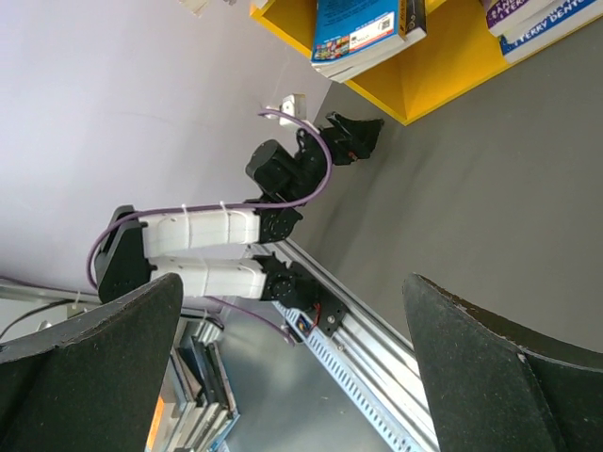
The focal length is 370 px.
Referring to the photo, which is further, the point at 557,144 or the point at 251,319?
the point at 251,319

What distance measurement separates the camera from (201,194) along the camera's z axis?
888 mm

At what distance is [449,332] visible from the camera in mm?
105

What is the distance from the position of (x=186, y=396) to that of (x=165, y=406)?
0.06 meters

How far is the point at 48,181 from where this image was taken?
0.72 meters

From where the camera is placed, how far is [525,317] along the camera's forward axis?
0.46m

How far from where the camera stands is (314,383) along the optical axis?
694 millimetres

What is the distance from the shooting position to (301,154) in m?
0.63

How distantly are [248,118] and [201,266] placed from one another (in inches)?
17.01

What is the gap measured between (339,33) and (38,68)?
0.54 metres

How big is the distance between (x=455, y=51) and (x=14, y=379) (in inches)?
28.63

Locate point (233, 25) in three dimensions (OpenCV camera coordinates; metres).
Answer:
(-0.145, -0.431, 0.776)

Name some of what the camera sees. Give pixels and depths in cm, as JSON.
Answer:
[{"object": "shelf", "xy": [443, 71], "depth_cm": 63.6}, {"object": "blue books", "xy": [363, 32], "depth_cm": 47.6}]

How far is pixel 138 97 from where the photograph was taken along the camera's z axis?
0.74 metres

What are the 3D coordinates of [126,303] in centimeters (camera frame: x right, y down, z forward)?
(-5.0, 2.2, 10.6)

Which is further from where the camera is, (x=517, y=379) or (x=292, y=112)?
(x=292, y=112)

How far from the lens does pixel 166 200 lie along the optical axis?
0.85 metres

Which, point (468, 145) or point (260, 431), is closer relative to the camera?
point (468, 145)
